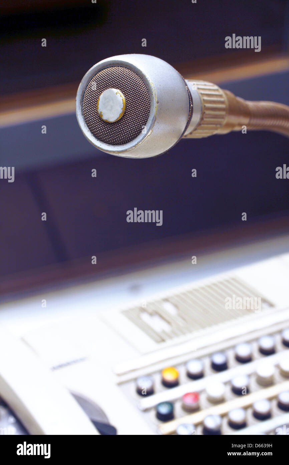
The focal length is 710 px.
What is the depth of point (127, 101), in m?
0.273
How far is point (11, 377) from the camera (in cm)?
40.7
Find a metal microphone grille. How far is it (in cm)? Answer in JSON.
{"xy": [131, 110], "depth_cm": 27.3}
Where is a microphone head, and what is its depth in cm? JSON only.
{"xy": [133, 106], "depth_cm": 27.1}
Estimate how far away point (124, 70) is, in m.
0.271
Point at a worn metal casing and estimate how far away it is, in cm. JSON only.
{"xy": [160, 106], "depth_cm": 26.4}
